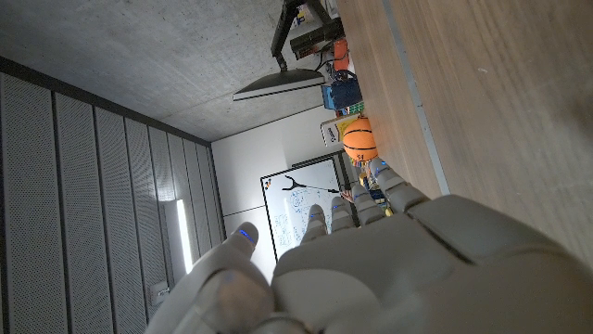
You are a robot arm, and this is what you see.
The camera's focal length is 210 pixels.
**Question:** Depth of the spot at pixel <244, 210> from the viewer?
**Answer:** Close to 239.3 cm.

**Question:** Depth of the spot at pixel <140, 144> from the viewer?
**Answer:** Close to 163.3 cm.

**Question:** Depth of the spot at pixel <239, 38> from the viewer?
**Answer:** Close to 123.6 cm.

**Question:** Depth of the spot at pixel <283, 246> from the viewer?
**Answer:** Close to 201.4 cm.

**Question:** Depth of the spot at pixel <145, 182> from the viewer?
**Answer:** Close to 160.0 cm.

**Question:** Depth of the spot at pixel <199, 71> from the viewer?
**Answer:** Close to 142.0 cm.

